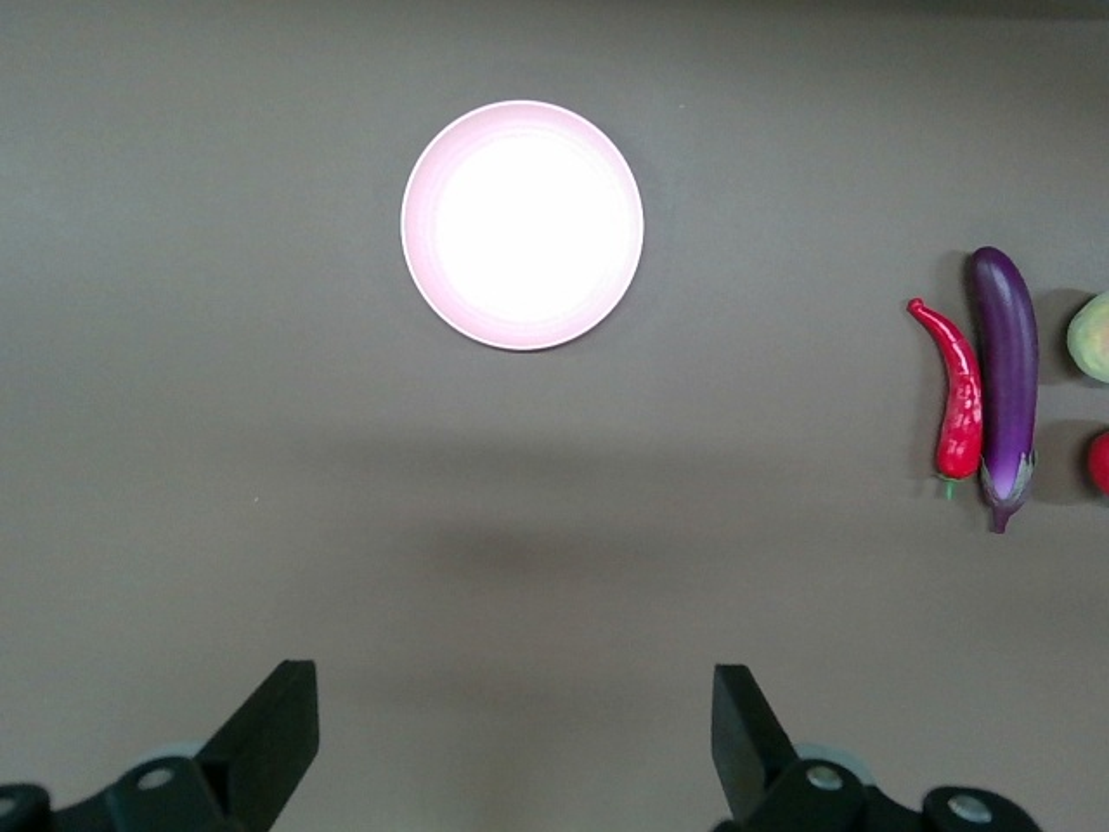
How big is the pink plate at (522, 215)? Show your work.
True size ≈ 19.9 cm
Opposite edges: (522, 101), (522, 349)
Apparent size = 349 - 101 = 248 px
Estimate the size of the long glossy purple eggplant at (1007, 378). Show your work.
True size ≈ 22.3 cm
Opposite edges: (1001, 252), (1014, 512)
Apparent size = sqrt((1014 - 1001)^2 + (512 - 252)^2) = 260 px
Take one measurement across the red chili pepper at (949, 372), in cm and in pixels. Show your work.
True size ≈ 14.3 cm
Opposite edges: (939, 313), (968, 475)
Apparent size = sqrt((968 - 939)^2 + (475 - 313)^2) = 165 px
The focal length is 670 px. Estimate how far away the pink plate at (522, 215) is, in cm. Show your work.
Depth = focal length * true size / apparent size = 670 * 19.9 / 248 = 53.8 cm
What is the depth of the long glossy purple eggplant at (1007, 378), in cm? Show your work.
Depth = focal length * true size / apparent size = 670 * 22.3 / 260 = 57.5 cm
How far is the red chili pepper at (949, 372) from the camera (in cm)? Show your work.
Depth = focal length * true size / apparent size = 670 * 14.3 / 165 = 58.1 cm
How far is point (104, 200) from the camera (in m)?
0.566
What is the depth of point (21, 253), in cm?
57.3
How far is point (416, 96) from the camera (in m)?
0.552
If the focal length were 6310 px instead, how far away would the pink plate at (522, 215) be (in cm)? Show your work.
Depth = focal length * true size / apparent size = 6310 * 19.9 / 248 = 506.3 cm
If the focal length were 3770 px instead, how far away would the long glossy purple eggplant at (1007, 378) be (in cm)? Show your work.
Depth = focal length * true size / apparent size = 3770 * 22.3 / 260 = 323.4 cm
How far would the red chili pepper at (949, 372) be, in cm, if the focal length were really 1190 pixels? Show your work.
Depth = focal length * true size / apparent size = 1190 * 14.3 / 165 = 103.1 cm
